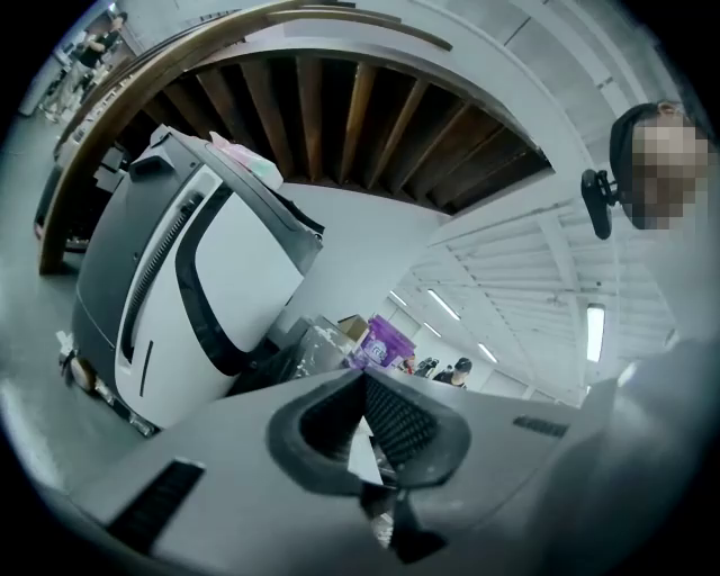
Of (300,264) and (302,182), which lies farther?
(302,182)

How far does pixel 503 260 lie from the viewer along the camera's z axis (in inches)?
73.06

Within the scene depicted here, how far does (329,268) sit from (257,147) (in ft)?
4.265

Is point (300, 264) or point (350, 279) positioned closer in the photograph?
point (300, 264)

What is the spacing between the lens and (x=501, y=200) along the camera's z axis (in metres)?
1.093

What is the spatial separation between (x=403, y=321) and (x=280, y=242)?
595.7 cm

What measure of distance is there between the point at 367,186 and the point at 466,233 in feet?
4.052

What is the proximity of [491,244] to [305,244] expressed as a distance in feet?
7.673

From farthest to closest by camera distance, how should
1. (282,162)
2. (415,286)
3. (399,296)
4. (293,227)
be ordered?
(399,296) → (415,286) → (282,162) → (293,227)

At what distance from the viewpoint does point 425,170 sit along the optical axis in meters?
1.276

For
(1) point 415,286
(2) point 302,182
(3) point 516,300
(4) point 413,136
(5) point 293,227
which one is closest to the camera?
(5) point 293,227

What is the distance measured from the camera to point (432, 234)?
187.9 centimetres

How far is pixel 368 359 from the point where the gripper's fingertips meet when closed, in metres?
0.369

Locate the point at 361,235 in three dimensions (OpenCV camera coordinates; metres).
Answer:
(0.015, -0.526, 1.709)

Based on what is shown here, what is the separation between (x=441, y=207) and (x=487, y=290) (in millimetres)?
1868

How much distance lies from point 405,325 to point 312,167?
5.618 m

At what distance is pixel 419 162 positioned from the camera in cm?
109.2

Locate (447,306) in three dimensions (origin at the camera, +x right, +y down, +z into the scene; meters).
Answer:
(2.232, 0.520, 4.056)

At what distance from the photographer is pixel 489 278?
7.656 ft

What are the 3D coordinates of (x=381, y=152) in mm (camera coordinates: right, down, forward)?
(158, -979, 1042)

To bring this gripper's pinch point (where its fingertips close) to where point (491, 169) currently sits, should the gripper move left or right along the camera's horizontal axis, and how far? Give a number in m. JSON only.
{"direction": "right", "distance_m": 0.994}

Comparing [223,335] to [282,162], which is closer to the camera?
[223,335]

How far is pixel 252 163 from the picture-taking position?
394 mm

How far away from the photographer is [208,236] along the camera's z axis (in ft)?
0.946

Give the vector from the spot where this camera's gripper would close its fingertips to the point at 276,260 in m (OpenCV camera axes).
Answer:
(-0.210, -0.116, 0.270)

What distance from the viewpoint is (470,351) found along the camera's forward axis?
5.114 metres

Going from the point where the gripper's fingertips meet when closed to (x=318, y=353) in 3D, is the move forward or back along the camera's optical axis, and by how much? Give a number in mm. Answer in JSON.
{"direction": "forward", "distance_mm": 264}
